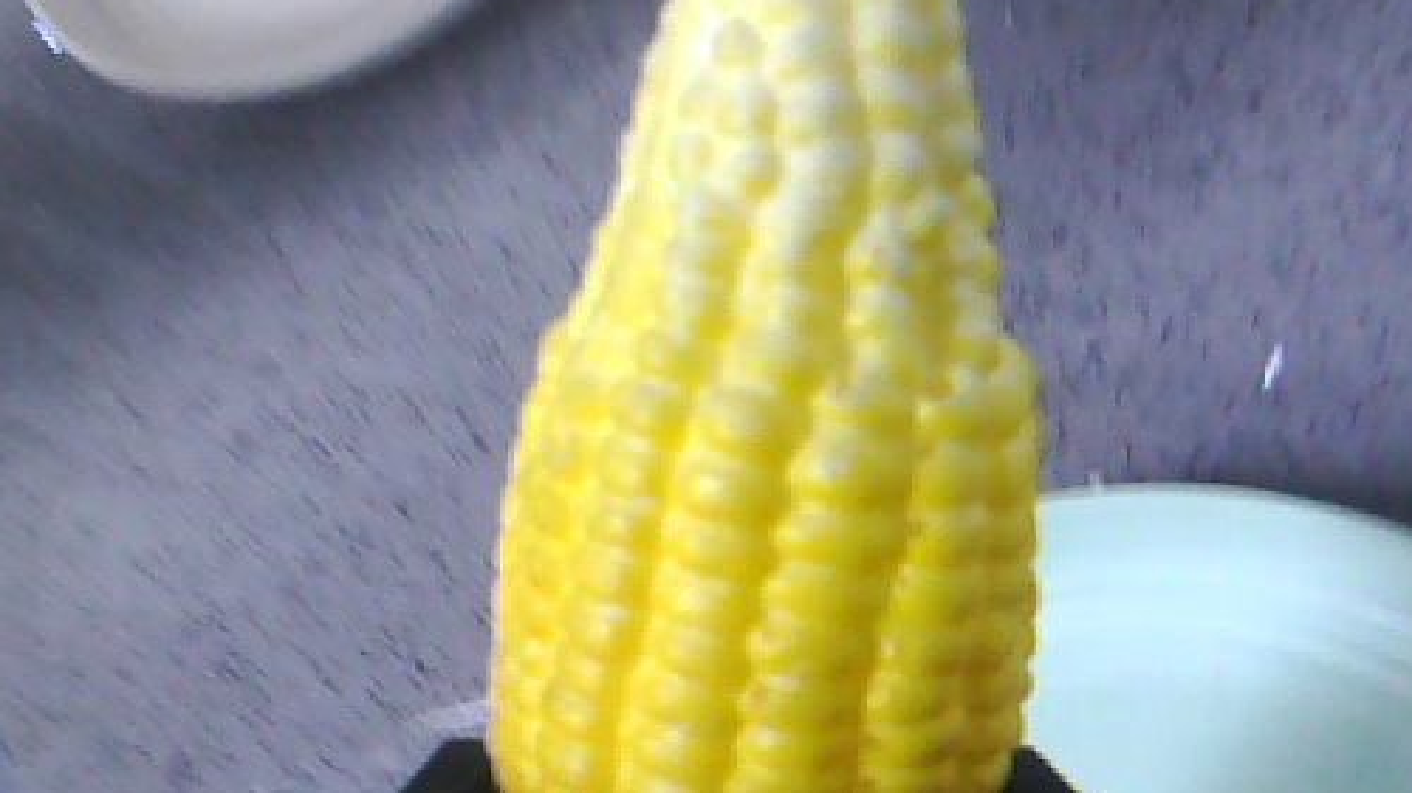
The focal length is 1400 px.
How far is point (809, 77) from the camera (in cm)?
8.8
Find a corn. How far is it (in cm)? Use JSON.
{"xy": [766, 596], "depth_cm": 9.1}
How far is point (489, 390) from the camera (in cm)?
32.0
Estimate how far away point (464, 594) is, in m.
0.309
